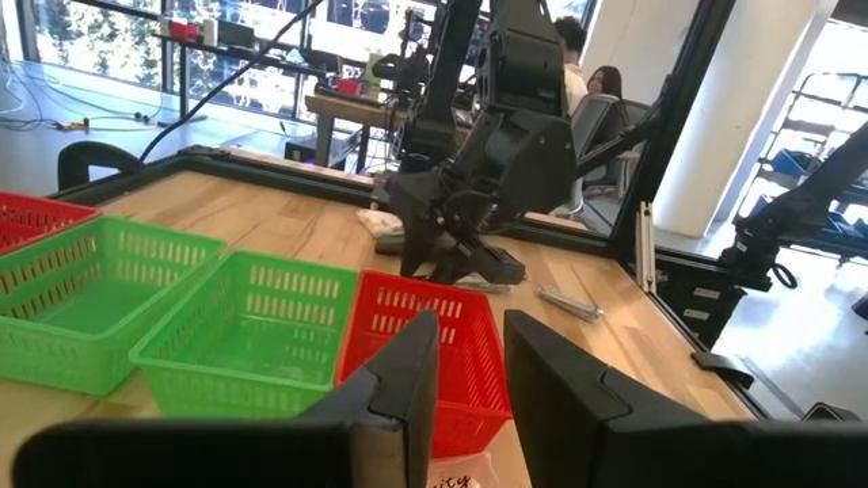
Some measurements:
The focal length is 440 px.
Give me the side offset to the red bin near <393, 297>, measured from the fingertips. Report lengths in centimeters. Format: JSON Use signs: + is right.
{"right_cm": -4.9}

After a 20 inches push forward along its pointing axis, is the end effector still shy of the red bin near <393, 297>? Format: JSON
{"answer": false}

